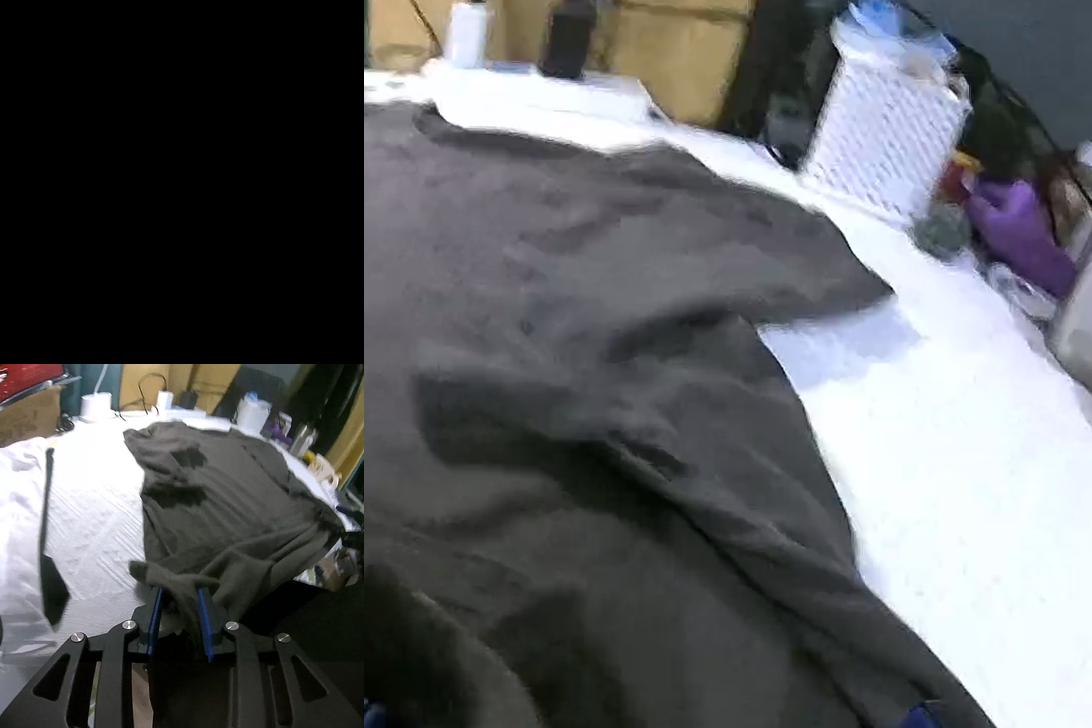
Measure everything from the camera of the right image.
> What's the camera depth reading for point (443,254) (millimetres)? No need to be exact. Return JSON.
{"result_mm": 260}
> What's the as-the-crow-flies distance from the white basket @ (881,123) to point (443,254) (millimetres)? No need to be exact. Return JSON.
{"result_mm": 325}
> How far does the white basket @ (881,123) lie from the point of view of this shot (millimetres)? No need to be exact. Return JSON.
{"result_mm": 447}
